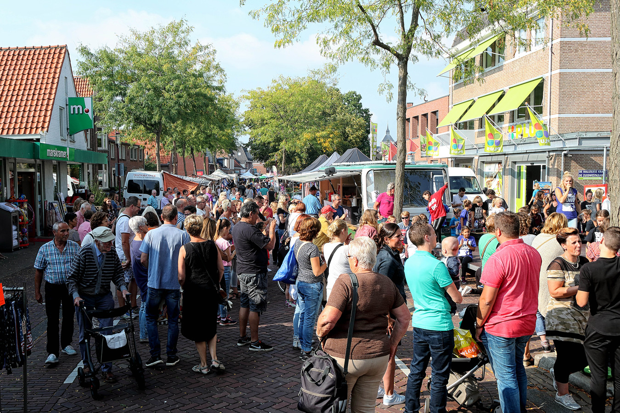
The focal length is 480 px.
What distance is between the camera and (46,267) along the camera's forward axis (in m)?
6.03

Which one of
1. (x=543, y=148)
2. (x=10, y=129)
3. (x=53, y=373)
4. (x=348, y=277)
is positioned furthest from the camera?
(x=543, y=148)

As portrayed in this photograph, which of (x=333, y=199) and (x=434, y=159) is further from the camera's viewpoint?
(x=434, y=159)

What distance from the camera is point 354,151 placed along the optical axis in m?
23.9

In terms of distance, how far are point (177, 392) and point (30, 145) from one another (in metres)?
14.8

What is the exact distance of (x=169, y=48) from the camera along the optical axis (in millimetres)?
26562

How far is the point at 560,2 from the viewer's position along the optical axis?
11844mm

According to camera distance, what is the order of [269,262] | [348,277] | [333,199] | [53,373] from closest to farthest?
[348,277]
[53,373]
[333,199]
[269,262]

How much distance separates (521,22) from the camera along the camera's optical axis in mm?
12242

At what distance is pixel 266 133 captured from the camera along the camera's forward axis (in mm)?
42969

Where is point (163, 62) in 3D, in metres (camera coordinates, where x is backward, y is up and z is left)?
(-25.62, 7.69, 7.79)

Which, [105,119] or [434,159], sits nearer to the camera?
[105,119]

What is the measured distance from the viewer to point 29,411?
4734mm

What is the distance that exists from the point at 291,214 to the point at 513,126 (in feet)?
57.5

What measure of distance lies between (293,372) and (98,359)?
217cm

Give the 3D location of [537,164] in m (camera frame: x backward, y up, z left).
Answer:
(-23.39, 2.04, -11.06)

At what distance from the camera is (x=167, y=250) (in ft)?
19.3

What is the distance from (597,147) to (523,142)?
13.0ft

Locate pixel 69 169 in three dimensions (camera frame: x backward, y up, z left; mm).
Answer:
(-25812, 1982, 12917)

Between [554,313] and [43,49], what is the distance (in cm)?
2329

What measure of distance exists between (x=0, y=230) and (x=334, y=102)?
38087 millimetres

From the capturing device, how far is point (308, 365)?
11.5 ft

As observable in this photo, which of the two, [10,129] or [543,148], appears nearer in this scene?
[10,129]
